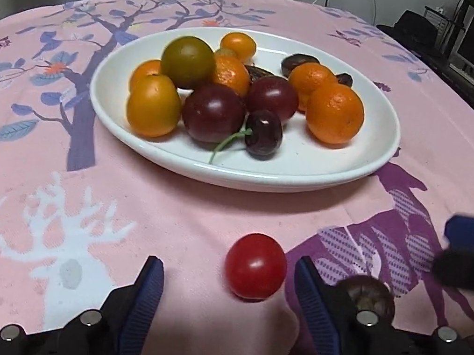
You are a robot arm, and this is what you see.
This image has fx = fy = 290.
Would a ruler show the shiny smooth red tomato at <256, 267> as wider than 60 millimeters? No.
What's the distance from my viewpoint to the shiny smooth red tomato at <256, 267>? 123 millimeters.
